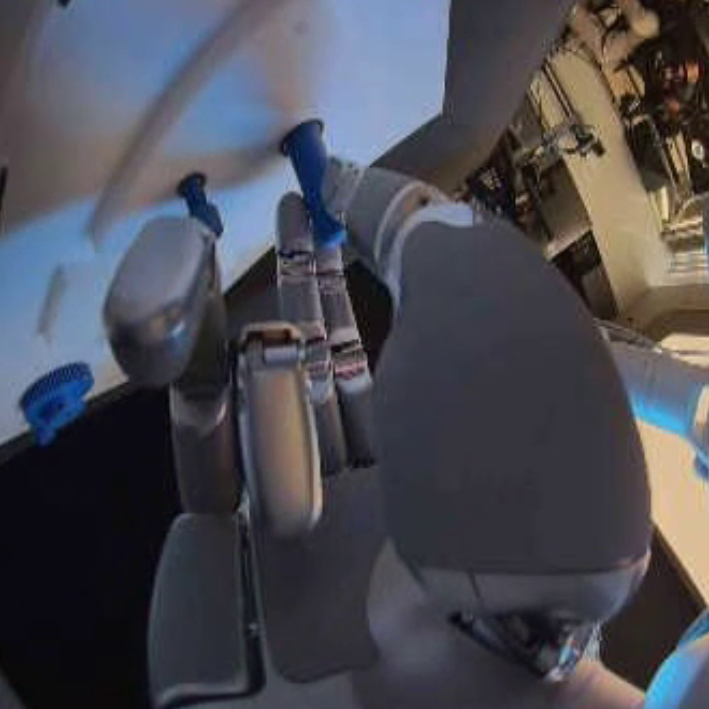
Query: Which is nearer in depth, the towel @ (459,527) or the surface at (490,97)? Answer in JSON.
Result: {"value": null}
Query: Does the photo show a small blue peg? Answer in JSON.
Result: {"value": true}
